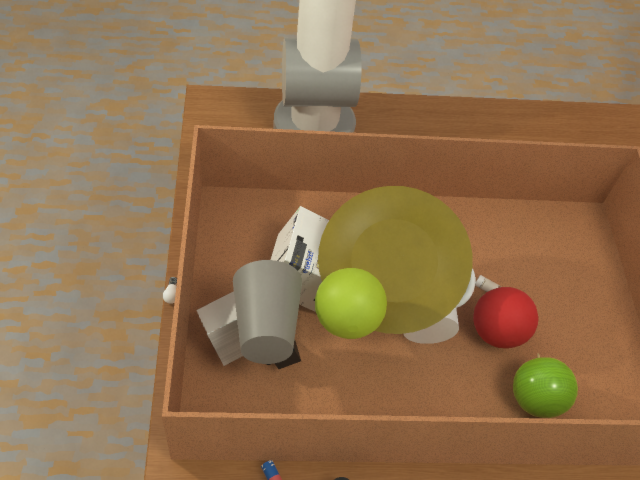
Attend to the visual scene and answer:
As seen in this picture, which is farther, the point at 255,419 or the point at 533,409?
the point at 533,409

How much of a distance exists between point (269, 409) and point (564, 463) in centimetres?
34.8

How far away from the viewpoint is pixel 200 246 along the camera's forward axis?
1011 millimetres

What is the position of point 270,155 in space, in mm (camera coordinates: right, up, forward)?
(-67, 114, 1022)

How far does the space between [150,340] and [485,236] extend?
0.915 meters

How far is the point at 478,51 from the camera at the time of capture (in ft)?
7.854

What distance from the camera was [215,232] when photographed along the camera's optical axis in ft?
3.368

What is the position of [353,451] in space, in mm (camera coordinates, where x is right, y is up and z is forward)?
(37, -233, 832)

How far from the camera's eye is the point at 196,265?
99.2 centimetres

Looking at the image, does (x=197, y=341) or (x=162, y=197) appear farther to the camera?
(x=162, y=197)

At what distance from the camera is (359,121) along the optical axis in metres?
1.179

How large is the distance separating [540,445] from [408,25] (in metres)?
1.858

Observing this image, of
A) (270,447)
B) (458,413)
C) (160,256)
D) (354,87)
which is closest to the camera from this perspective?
(270,447)

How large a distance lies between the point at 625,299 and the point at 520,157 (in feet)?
0.780

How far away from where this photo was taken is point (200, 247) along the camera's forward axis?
101.0cm

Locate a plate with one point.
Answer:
[402,253]

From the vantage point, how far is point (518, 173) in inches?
41.79

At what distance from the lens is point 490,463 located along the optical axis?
870 mm
